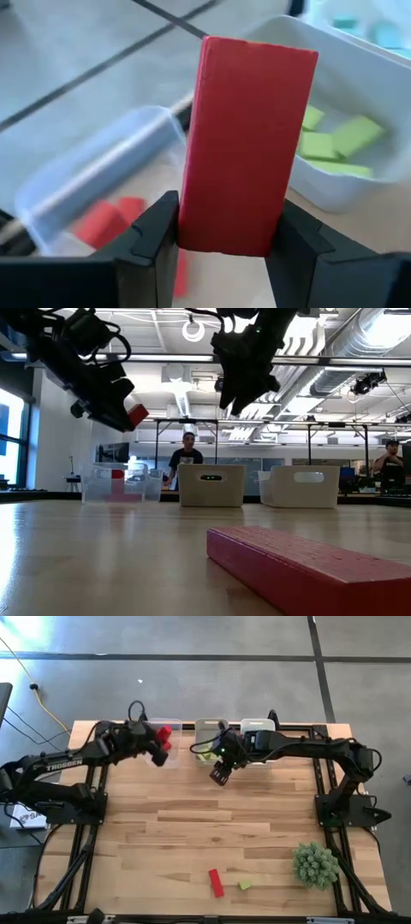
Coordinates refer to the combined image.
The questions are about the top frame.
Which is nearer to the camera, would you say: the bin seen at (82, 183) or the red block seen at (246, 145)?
The red block
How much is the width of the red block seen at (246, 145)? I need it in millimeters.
29 mm
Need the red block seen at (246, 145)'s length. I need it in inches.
2.4 in
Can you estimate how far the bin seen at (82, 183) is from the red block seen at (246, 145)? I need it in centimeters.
22.6 cm
